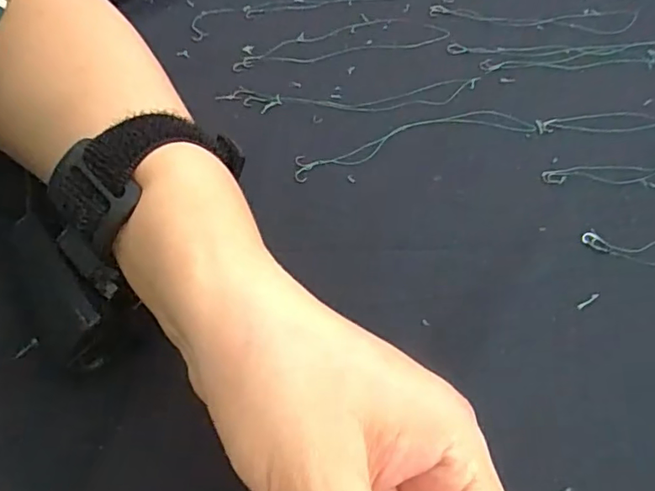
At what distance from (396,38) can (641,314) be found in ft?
0.78

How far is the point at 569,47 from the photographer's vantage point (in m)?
0.36

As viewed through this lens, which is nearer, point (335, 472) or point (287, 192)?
point (335, 472)

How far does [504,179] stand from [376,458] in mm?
199

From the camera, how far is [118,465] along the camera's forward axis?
8.65 inches

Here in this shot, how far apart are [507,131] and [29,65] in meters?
0.25

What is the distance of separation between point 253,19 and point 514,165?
0.21 metres

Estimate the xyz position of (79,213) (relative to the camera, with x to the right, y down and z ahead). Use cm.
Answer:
(-8.7, -1.1, 18.5)

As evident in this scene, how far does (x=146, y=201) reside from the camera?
0.590ft

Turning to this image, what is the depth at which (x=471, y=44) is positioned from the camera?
36.1 cm

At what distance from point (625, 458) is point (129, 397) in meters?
0.21

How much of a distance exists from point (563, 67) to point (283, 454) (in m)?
0.33

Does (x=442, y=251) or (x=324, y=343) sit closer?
(x=324, y=343)

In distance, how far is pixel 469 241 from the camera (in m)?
0.27

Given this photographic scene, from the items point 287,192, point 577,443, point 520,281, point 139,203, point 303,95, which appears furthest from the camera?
point 303,95

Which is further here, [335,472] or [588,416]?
[588,416]

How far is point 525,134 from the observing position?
0.32 metres

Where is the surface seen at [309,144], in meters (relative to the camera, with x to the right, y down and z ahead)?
(-0.010, -0.059, 0.305)

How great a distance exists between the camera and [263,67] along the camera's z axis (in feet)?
1.11

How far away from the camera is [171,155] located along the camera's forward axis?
7.45 inches

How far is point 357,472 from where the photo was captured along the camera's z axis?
137 millimetres

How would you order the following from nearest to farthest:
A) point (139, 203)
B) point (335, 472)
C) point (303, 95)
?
point (335, 472) < point (139, 203) < point (303, 95)

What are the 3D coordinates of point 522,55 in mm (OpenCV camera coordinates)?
(136, -132, 360)
